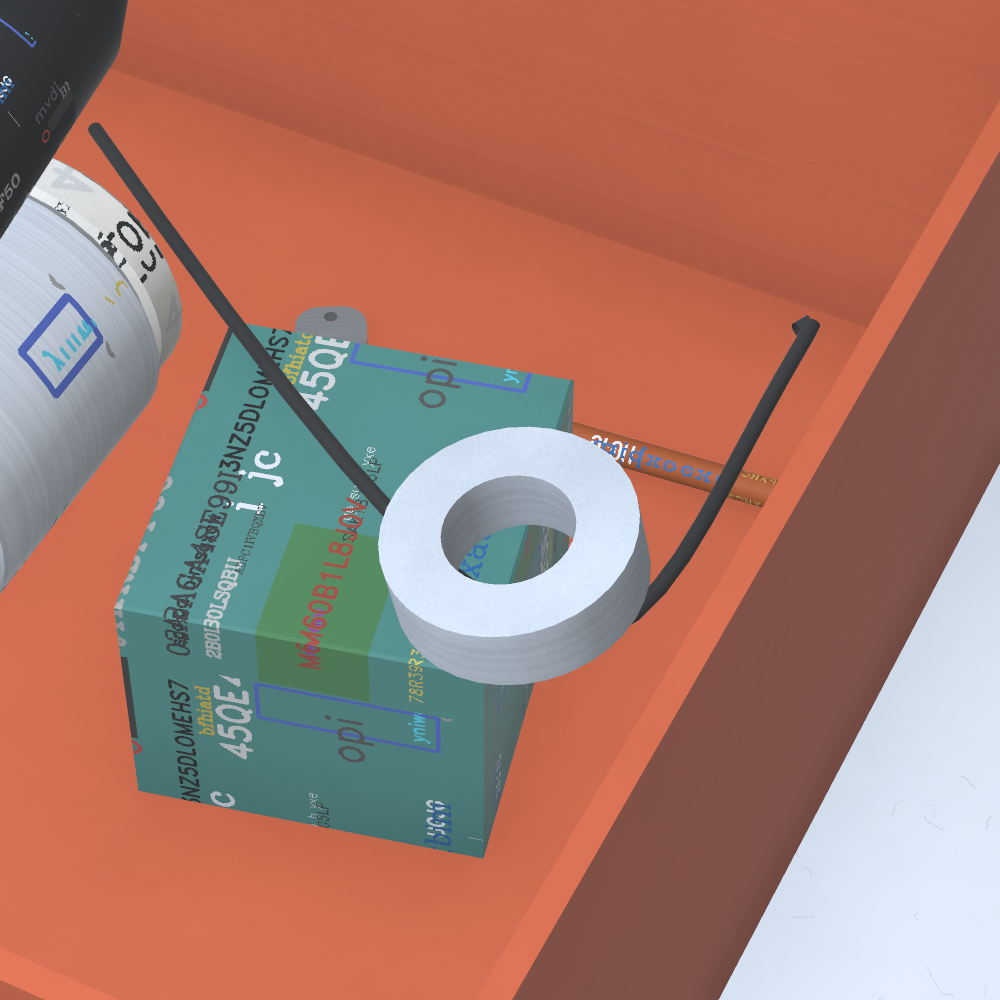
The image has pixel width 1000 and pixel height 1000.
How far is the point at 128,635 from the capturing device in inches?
31.25

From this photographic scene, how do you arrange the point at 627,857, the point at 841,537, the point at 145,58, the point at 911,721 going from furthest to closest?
the point at 145,58 → the point at 911,721 → the point at 841,537 → the point at 627,857

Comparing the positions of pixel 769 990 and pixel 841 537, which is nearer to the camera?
pixel 841 537

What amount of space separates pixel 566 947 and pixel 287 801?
21.0 cm

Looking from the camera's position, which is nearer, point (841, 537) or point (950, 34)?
point (841, 537)

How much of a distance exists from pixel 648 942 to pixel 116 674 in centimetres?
22.1

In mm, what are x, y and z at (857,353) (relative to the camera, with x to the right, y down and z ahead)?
(80, -33, 719)

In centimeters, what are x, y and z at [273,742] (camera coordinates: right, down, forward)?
(-5.7, 6.1, 81.3)

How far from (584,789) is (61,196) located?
20.6cm

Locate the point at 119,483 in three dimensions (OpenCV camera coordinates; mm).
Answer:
(-109, -5, 916)

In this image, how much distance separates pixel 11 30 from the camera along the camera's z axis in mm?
756

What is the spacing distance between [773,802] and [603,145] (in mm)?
252

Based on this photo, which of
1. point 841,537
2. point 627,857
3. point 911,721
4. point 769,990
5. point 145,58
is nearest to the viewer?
point 627,857

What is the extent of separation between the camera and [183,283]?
0.969 m

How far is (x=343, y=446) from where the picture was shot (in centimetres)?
82.2

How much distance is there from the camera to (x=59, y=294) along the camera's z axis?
807 mm

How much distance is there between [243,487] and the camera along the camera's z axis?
81.2cm

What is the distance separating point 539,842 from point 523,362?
173 millimetres

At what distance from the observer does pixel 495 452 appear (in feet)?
2.497

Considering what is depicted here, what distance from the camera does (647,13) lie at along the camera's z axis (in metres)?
0.911

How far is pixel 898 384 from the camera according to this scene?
0.748 m

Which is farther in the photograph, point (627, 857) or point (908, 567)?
point (908, 567)

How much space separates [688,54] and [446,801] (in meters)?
0.236
